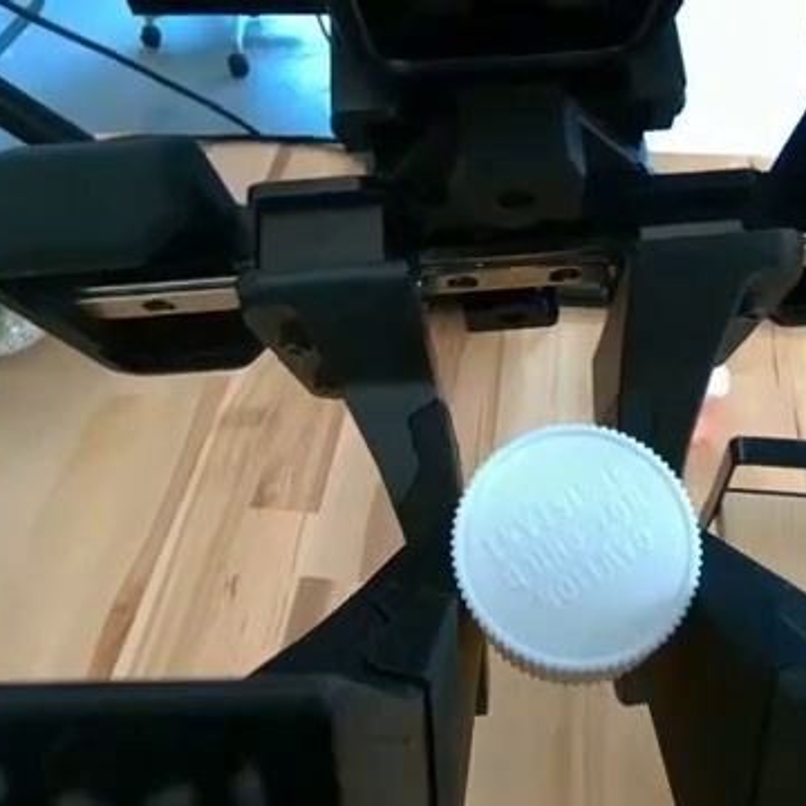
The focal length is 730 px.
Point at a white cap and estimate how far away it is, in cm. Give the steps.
Pixel: (576, 549)
Edges: (487, 461), (664, 639)
Span in the image = sqrt((664 - 487)**2 + (639 - 461)**2) = 251 px
True span ~ 2.6 cm
Distance = focal length * true span / span in the image = 730 * 2.6 / 251 = 7.6 cm
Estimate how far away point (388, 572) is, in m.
0.079
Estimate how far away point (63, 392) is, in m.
0.494
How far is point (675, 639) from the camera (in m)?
0.078
